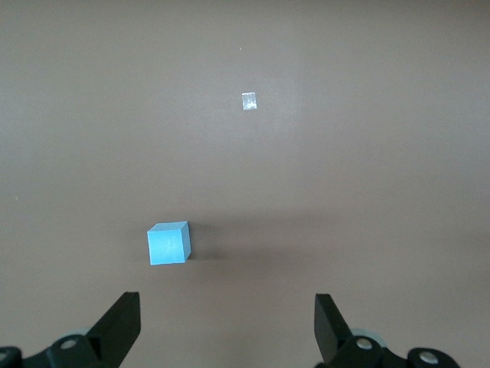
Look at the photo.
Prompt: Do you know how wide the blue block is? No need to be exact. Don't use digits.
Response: seventy-two millimetres

